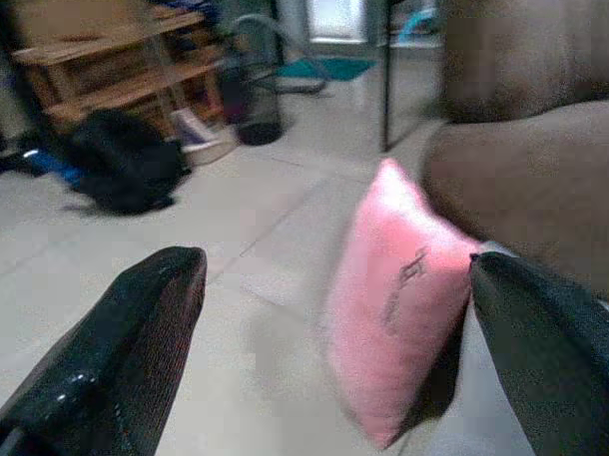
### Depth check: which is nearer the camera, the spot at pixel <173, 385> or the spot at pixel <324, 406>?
spot at pixel <173, 385>

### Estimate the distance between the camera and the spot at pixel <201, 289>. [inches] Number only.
4.0

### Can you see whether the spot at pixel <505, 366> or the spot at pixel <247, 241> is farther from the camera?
spot at pixel <247, 241>

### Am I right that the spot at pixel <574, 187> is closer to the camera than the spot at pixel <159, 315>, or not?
Nope

